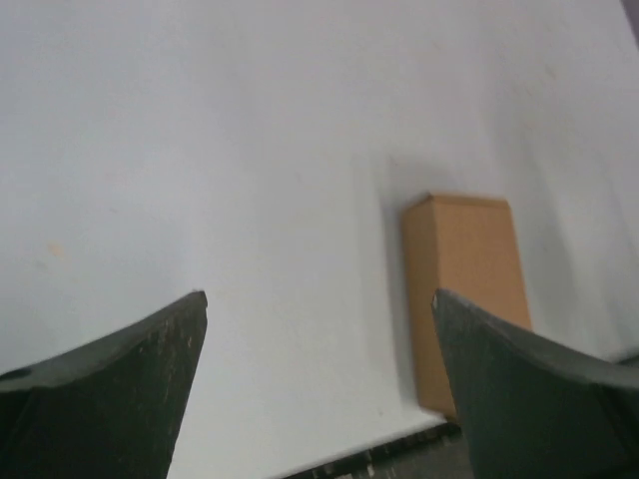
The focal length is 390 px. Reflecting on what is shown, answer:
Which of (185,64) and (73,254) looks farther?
(185,64)

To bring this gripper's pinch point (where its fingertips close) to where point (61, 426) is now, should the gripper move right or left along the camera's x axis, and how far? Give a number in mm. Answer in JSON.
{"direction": "left", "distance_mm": 44}

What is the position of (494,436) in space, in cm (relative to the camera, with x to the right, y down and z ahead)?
(4.4, 4.8, 9.8)

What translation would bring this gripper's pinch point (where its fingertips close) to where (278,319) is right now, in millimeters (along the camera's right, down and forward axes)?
(-34, 40, 159)

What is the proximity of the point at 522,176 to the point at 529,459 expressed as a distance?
0.428 metres

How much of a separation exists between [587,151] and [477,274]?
31.4 centimetres

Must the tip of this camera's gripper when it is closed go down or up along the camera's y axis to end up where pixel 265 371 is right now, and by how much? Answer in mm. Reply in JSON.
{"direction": "down", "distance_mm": 77}

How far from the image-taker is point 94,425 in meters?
0.077

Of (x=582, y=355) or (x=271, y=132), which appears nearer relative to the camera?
(x=582, y=355)

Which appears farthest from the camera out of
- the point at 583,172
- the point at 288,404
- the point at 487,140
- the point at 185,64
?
the point at 583,172

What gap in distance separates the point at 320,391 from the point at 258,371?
0.054m

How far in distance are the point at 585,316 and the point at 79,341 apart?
48.8 centimetres

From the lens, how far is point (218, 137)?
32.6cm

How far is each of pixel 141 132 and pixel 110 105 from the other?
0.100 ft

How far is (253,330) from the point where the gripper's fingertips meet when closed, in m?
0.165

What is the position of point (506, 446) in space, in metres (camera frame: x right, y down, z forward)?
(0.044, 0.047, 0.092)

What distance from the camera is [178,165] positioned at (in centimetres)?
30.9

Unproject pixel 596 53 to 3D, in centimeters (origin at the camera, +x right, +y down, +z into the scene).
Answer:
(40.2, -28.7, 55.9)

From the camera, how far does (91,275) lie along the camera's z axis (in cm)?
26.7

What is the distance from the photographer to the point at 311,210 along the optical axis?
1.123 ft

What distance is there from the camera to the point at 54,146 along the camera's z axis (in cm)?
27.8

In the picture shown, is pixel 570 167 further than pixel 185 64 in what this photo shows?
Yes

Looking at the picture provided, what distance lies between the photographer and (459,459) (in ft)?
1.092

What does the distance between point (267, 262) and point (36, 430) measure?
25.6 cm

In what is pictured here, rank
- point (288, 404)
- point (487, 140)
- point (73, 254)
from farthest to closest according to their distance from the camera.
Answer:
point (487, 140), point (288, 404), point (73, 254)

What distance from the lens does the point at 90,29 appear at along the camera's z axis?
306 mm

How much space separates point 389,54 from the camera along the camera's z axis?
41.5cm
